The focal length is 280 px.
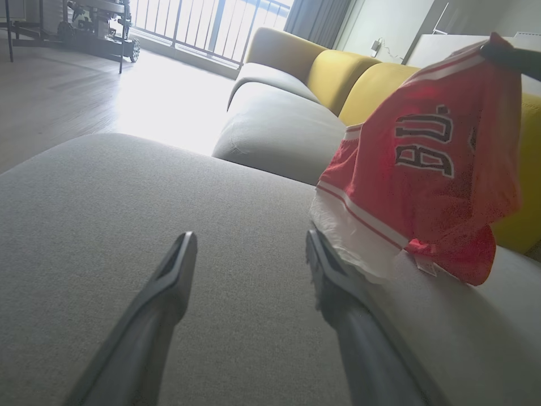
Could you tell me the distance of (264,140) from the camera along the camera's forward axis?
2.377 ft

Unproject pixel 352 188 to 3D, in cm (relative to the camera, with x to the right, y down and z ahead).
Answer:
(9.4, -1.6, 32.6)

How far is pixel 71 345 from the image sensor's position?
0.166 m

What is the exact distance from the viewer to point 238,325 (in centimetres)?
21.8

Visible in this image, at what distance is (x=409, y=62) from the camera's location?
1782 mm

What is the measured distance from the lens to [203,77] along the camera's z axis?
2.987 metres

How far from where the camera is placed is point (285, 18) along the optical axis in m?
3.446

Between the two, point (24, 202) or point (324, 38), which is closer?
point (24, 202)

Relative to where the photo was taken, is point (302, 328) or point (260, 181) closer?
point (302, 328)

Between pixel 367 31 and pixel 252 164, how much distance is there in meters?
2.459

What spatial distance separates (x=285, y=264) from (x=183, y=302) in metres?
0.218

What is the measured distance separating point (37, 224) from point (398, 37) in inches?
91.12

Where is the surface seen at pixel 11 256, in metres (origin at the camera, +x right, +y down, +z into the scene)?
(-0.207, 0.042, 0.199)

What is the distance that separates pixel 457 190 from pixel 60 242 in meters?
0.374

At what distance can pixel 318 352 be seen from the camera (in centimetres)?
22.3

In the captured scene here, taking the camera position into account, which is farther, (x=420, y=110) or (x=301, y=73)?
(x=301, y=73)

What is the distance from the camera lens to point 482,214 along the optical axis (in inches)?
10.77

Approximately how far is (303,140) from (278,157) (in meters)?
0.157

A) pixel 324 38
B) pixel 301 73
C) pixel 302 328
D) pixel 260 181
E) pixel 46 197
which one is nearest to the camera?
pixel 302 328

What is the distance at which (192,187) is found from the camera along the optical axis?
0.363 meters

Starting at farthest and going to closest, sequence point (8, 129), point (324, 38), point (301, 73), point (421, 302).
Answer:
point (324, 38)
point (301, 73)
point (8, 129)
point (421, 302)

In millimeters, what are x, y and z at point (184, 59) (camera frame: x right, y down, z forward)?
(-1073, -1799, 3466)

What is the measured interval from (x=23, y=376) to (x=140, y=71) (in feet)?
8.976
